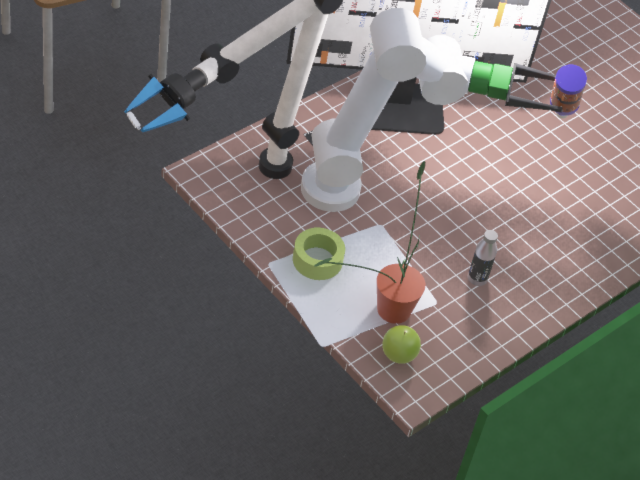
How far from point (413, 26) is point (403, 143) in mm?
540

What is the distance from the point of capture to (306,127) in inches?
150.91

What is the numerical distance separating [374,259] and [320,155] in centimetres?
26.7

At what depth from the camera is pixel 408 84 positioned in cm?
386.1

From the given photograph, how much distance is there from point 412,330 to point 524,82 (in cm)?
80.4

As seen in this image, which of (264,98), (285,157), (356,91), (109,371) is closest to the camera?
(356,91)

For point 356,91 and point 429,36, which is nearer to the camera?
point 356,91

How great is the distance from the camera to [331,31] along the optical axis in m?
3.711

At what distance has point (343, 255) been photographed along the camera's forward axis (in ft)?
11.550

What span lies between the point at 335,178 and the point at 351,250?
0.553ft

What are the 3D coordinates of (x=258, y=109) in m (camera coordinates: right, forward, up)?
(-0.196, 4.998, 0.415)

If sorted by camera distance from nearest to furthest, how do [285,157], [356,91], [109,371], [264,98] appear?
[356,91], [285,157], [109,371], [264,98]

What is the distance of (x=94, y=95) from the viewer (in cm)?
495.0

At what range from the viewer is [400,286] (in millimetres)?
3418

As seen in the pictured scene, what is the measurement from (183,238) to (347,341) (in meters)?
1.296

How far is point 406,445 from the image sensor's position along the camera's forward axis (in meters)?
4.244

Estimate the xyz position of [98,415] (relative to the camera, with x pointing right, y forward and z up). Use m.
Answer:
(-0.590, 4.187, -0.468)

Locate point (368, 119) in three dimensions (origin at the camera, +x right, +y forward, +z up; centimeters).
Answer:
(10.7, 347.9, 26.7)

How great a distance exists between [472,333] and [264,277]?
480 millimetres

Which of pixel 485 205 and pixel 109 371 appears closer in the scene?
pixel 485 205

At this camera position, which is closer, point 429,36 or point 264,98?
point 429,36

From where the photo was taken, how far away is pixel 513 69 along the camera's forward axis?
11.683 feet

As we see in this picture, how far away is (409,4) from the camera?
3.650m
